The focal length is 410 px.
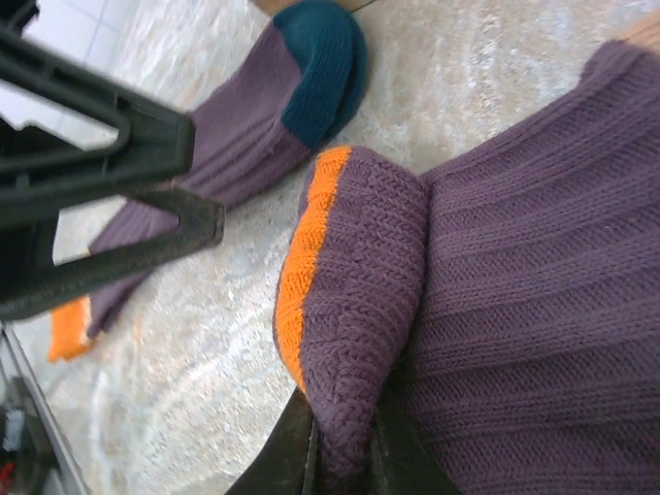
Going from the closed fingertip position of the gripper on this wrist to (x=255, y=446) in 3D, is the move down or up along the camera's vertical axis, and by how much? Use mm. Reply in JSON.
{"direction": "down", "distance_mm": 40}

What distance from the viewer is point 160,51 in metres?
0.41

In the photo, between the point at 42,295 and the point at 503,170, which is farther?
the point at 42,295

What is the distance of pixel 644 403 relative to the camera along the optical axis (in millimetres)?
75

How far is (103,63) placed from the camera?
0.64 metres

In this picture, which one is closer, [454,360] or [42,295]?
[454,360]

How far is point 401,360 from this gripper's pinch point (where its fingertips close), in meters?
0.02

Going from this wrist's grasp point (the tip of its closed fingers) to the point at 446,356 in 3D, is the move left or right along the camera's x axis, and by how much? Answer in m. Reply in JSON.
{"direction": "right", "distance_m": 0.026}

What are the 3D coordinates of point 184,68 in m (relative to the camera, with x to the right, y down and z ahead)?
(-0.127, -0.152, 0.340)

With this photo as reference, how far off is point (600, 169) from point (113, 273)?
139mm

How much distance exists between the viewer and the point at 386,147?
0.481ft

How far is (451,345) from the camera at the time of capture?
100 millimetres

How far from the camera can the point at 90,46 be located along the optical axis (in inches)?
24.58

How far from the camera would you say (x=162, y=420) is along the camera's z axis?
0.20 metres

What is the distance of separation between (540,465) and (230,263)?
0.15 meters

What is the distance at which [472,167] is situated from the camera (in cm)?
11.2

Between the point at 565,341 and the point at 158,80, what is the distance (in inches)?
16.30

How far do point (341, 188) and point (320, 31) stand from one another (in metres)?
0.08

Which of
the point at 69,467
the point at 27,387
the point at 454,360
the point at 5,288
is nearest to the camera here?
the point at 454,360

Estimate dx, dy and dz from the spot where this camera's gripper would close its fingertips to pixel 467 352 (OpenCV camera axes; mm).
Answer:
(30, -10, 2)

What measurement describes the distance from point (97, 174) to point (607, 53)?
119 mm

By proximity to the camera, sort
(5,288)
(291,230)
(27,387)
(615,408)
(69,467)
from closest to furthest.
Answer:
(615,408), (5,288), (291,230), (69,467), (27,387)

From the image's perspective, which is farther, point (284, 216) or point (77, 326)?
point (77, 326)

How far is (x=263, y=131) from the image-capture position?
0.18 m

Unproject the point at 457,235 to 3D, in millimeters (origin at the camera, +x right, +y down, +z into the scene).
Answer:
(33, -3, 108)

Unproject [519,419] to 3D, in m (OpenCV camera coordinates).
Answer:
(0.041, 0.038, 0.088)

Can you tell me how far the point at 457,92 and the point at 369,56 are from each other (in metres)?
0.05
